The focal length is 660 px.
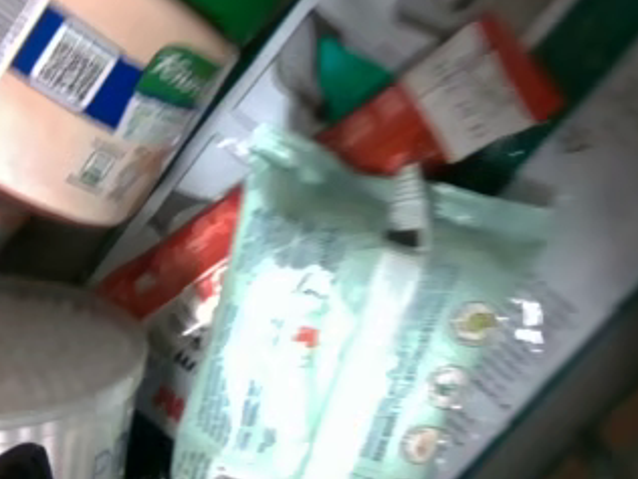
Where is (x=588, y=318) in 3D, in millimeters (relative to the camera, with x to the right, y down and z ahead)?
(81, 24, 192)

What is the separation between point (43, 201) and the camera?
0.510ft

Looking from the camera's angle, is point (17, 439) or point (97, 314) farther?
point (97, 314)

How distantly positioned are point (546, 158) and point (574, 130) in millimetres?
11

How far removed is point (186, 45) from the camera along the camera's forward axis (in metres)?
0.155

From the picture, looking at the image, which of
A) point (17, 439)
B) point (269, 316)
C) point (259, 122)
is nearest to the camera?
point (17, 439)

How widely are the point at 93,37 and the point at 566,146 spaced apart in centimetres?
12.7

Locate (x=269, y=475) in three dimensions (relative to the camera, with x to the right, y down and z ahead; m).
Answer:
(-0.014, 0.067, 0.184)

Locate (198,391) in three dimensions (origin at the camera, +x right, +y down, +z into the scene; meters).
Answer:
(-0.033, 0.042, 0.184)

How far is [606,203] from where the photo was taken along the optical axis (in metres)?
0.186

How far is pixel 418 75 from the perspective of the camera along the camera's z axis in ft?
0.595

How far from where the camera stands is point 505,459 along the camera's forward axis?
203 mm

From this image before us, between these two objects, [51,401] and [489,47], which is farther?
[489,47]

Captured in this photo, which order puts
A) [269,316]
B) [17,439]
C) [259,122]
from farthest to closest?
[259,122] > [269,316] > [17,439]

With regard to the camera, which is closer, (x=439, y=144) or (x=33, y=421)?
(x=33, y=421)

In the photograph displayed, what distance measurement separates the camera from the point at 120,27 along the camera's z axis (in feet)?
0.477

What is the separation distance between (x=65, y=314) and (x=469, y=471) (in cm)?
13.2

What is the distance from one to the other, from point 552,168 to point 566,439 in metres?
0.082

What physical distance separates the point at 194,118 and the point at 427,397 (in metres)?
0.097

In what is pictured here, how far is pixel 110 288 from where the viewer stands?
20.6cm

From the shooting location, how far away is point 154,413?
0.213 m

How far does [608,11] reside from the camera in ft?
0.587
